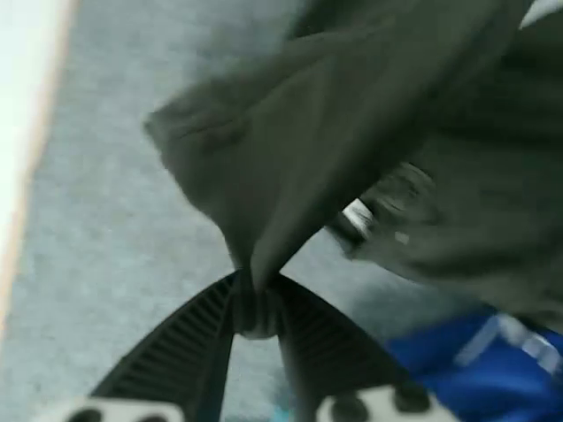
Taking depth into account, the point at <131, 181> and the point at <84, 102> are 6.4cm apart.
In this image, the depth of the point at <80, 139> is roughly 28.5cm.
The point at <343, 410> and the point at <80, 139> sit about 27.6cm from each other.
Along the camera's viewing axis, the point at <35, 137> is 29.4cm out.
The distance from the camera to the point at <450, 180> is 19.0cm.
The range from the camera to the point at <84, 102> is 27.7cm.
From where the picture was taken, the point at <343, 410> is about 7.3cm away.
